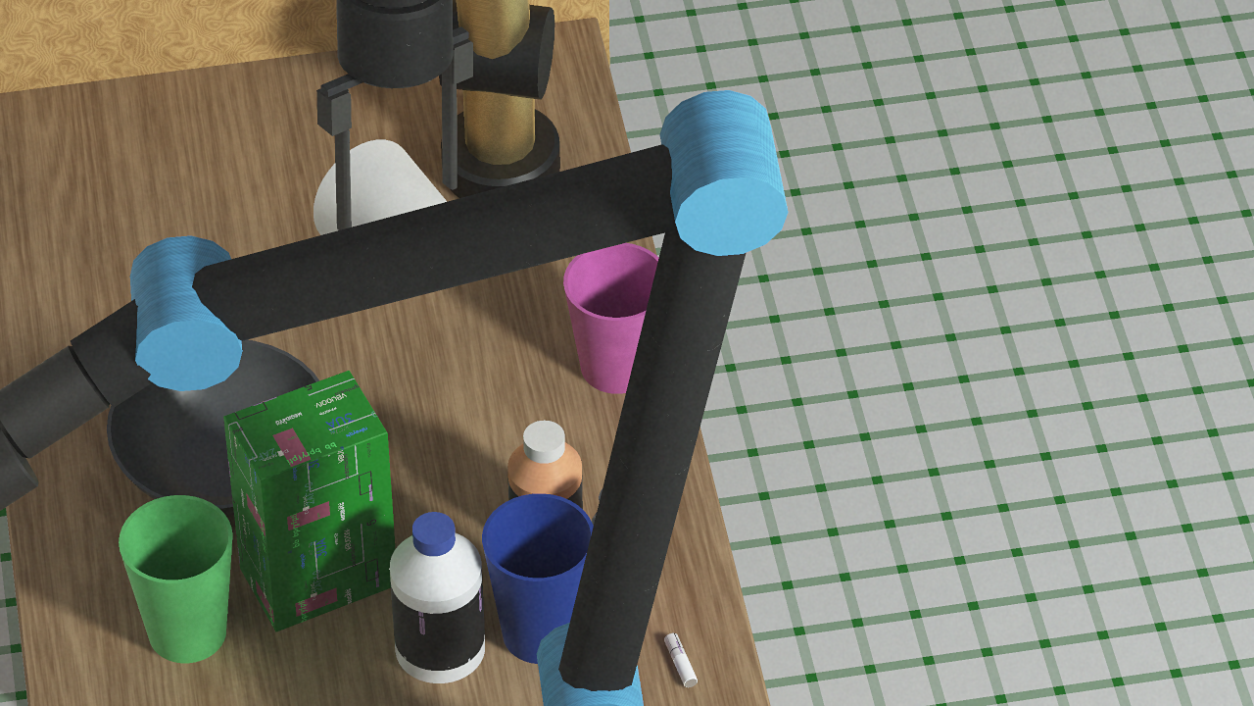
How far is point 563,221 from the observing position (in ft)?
8.591

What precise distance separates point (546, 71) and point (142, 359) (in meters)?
0.744

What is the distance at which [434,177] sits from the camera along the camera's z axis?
350.1 centimetres

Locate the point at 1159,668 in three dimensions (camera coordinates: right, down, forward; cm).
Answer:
(51.7, 30.6, 425.4)

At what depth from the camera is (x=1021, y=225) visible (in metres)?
4.646

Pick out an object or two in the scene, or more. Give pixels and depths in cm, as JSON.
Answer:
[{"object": "battery", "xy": [680, 660], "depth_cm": 316.5}]

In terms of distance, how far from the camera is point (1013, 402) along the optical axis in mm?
4481

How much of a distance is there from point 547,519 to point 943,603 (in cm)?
122.1

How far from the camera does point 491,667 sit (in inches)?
124.97

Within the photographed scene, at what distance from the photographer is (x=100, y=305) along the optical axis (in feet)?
11.189

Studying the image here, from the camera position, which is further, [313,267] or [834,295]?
[834,295]

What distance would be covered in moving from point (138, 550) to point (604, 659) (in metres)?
0.427

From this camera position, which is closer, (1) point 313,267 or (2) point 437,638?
(1) point 313,267

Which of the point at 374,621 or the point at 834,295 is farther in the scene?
the point at 834,295

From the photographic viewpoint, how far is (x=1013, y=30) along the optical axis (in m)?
4.842

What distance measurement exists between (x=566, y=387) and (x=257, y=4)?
44.2 cm

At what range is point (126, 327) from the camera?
2.746m

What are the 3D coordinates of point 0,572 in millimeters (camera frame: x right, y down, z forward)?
(-620, 217, 4337)
